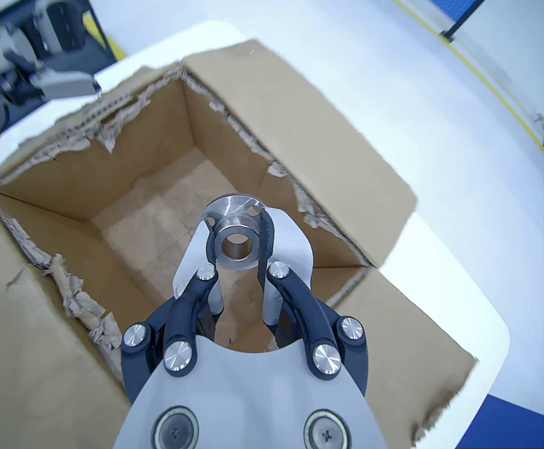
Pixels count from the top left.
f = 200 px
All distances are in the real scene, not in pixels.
[request] how far the spot at pixel 81,136 from the spot at pixel 174,14
Roughly is fine.
[reply] They're about 66 in apart.
[request] How much is the distance from the spot at pixel 378,285 to the spot at pixel 200,91? Roughly is fine.
[reply] roughly 11 in
[request] Which of the spot at pixel 305,84 and the spot at pixel 378,285 is at the greater distance from the camera?
[reply] Farther: the spot at pixel 305,84
[request] Determine the distance from the spot at pixel 305,84 to the spot at pixel 407,106. Roughly is fine.
[reply] I'd say 62 in.
[request] camera to the spot at pixel 81,136 longer than camera to the spot at pixel 53,220? Write 1 for yes and 0 for no.
[reply] 0
[request] Looking at this photo, what's the depth of the spot at pixel 407,106? Roughly is fine.
[reply] That's 51 in.
